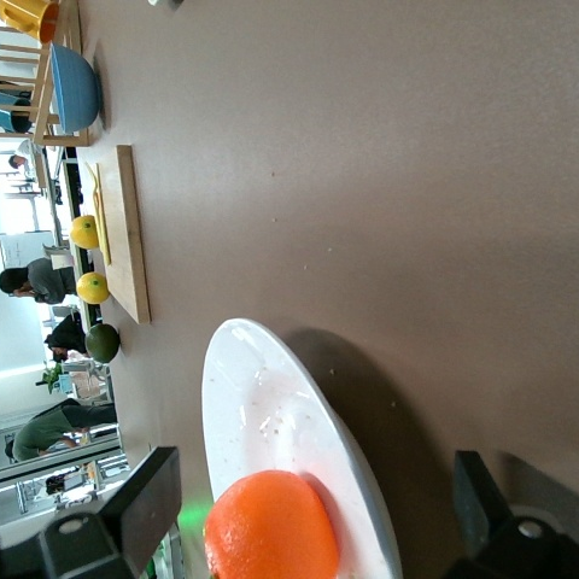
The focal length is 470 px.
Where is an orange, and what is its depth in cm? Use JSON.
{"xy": [270, 531], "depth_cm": 21.5}
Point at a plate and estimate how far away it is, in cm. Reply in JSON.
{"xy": [250, 399], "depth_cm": 29.5}
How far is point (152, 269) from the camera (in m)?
0.589
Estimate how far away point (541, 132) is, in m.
0.123
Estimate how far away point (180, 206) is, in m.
0.434
